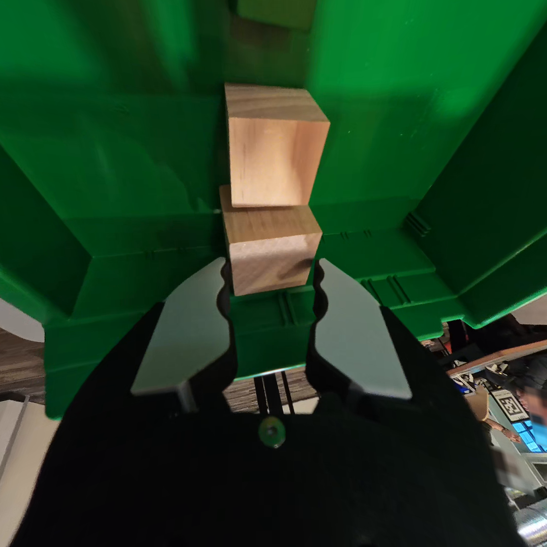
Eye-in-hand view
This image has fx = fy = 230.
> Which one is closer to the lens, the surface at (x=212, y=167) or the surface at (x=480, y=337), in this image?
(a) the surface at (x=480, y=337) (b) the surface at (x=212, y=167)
b
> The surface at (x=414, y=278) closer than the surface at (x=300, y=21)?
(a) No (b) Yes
a
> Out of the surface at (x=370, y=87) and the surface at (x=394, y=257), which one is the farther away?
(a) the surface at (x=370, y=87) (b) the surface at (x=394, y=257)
b
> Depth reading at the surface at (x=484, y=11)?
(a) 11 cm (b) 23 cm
a
